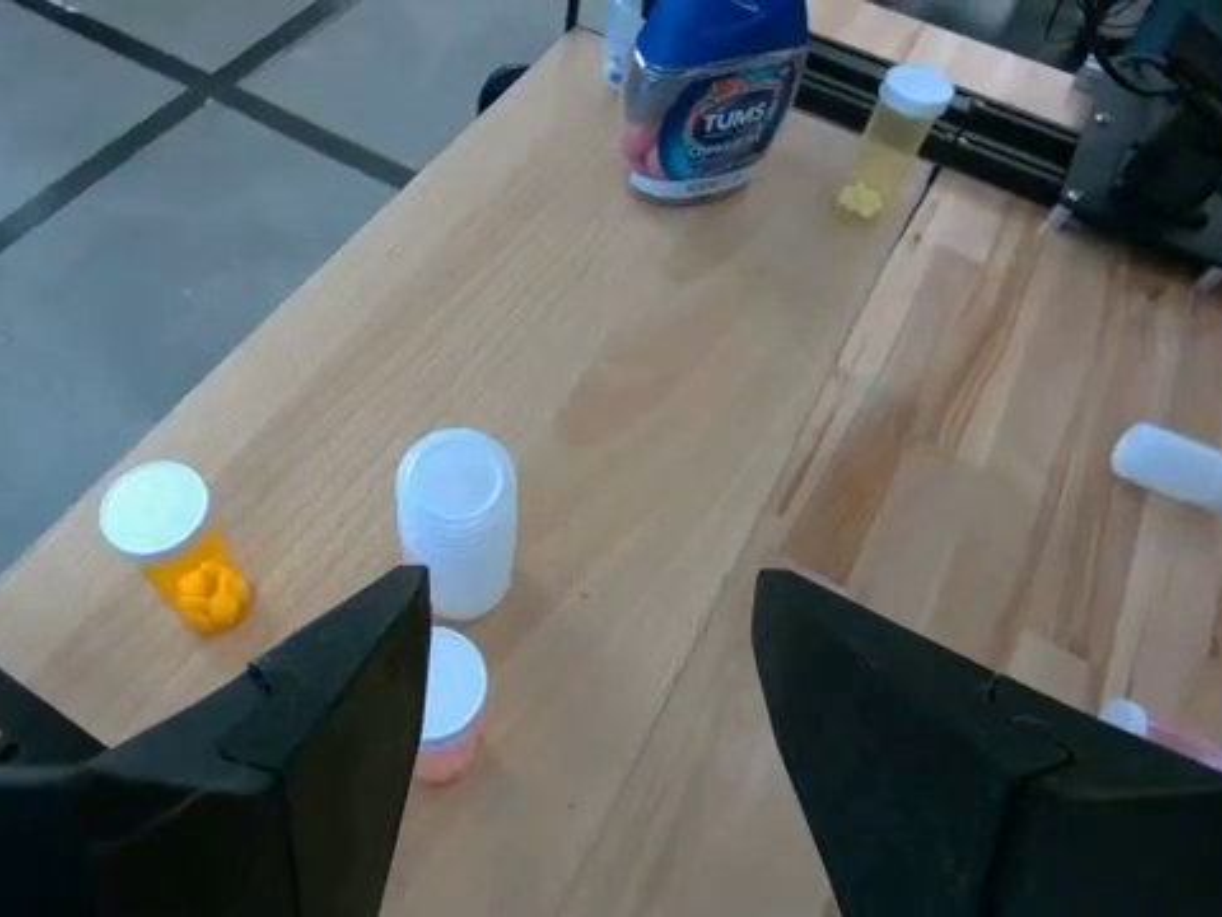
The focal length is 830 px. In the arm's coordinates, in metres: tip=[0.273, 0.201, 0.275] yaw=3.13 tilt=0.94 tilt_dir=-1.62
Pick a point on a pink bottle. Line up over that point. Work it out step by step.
Pink bottle: pixel (446, 706)
Where the gripper would land: (547, 822)
Gap right in the picture ≈ -0.026 m
Gap up in the picture ≈ 0.013 m
Picture right, in the arm's axes = (cos(yaw), sin(yaw)) = (cos(3.13), sin(3.13)) = (-1.000, 0.012)
Picture up, in the arm's axes = (-sin(yaw), cos(yaw)) = (-0.012, -1.000)
Move = gap right × picture right + gap up × picture up = -0.026 × (-1.000, 0.012) + 0.013 × (-0.012, -1.000) = (0.026, -0.013) m
Target = tip + move = (0.273, 0.201) + (0.026, -0.013) = (0.299, 0.188) m
Distance to move = √(0.026² + (-0.013)²) = 0.029 m
Lined up before the move (within 0.02 m)? 0.029 ≥ 0.02, so no
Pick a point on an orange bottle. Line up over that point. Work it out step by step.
Orange bottle: pixel (176, 541)
Where the gripper would land: (547, 822)
Gap right in the picture ≈ -0.094 m
Gap up in the picture ≈ 0.051 m
Picture right, in the arm's axes = (cos(yaw), sin(yaw)) = (cos(3.13), sin(3.13)) = (-1.000, 0.012)
Picture up, in the arm's axes = (-sin(yaw), cos(yaw)) = (-0.012, -1.000)
Move = gap right × picture right + gap up × picture up = -0.094 × (-1.000, 0.012) + 0.051 × (-0.012, -1.000) = (0.093, -0.052) m
Target = tip + move = (0.273, 0.201) + (0.093, -0.052) = (0.366, 0.149) m
Distance to move = √(0.093² + (-0.052)²) = 0.107 m
Lined up before the move (within 0.02 m)? 0.107 ≥ 0.02, so no
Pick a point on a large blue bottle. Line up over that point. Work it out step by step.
Large blue bottle: pixel (716, 103)
Where the gripper would land: (547, 822)
Gap right in the picture ≈ 0.064 m
Gap up in the picture ≈ 0.250 m
Picture right, in the arm's axes = (cos(yaw), sin(yaw)) = (cos(3.13), sin(3.13)) = (-1.000, 0.012)
Picture up, in the arm's axes = (-sin(yaw), cos(yaw)) = (-0.012, -1.000)
Move = gap right × picture right + gap up × picture up = 0.064 × (-1.000, 0.012) + 0.250 × (-0.012, -1.000) = (-0.067, -0.249) m
Target = tip + move = (0.273, 0.201) + (-0.067, -0.249) = (0.206, -0.048) m
Distance to move = √((-0.067)² + (-0.249)²) = 0.258 m
Lined up before the move (within 0.02 m)? 0.258 ≥ 0.02, so no
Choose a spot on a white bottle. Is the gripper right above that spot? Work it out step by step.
White bottle: pixel (454, 518)
Where the gripper would land: (547, 822)
Gap right in the picture ≈ -0.027 m
Gap up in the picture ≈ 0.060 m
Picture right, in the arm's axes = (cos(yaw), sin(yaw)) = (cos(3.13), sin(3.13)) = (-1.000, 0.012)
Picture up, in the arm's axes = (-sin(yaw), cos(yaw)) = (-0.012, -1.000)
Move = gap right × picture right + gap up × picture up = -0.027 × (-1.000, 0.012) + 0.060 × (-0.012, -1.000) = (0.026, -0.060) m
Target = tip + move = (0.273, 0.201) + (0.026, -0.060) = (0.299, 0.141) m
Distance to move = √(0.026² + (-0.060)²) = 0.065 m
Lined up (within 0.02 m)? 0.065 ≥ 0.02, so no
